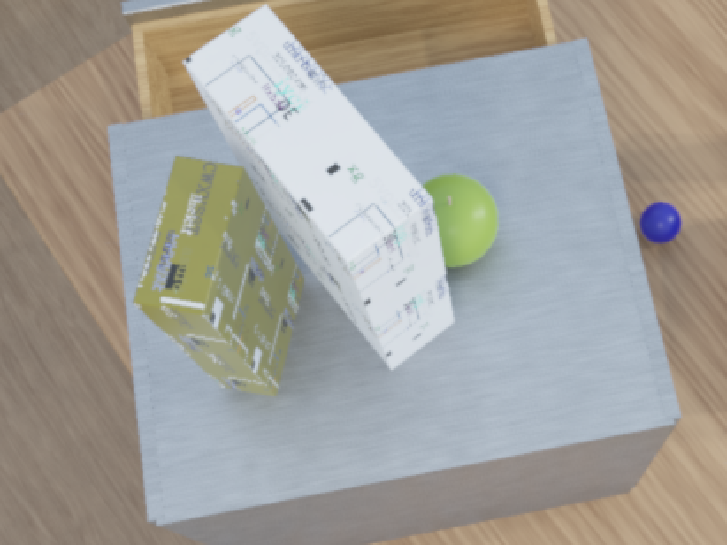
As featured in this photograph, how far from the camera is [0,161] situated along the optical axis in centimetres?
127.8

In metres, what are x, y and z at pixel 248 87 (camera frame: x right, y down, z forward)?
(-0.062, -0.101, 0.635)

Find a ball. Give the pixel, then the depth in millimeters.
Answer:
(660, 222), 1115 millimeters

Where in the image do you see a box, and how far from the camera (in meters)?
(221,276), 0.645 meters

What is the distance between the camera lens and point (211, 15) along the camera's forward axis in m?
0.956

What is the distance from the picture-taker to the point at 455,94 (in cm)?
87.0

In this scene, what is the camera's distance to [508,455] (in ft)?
2.531

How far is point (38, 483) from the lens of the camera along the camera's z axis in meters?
1.859

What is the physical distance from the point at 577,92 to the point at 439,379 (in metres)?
0.249

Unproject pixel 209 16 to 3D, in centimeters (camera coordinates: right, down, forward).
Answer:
(-12.5, -21.0, 95.5)

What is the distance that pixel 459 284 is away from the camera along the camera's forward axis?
818 millimetres

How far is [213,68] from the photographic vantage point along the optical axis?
2.106ft

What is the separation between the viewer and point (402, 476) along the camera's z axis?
0.776m
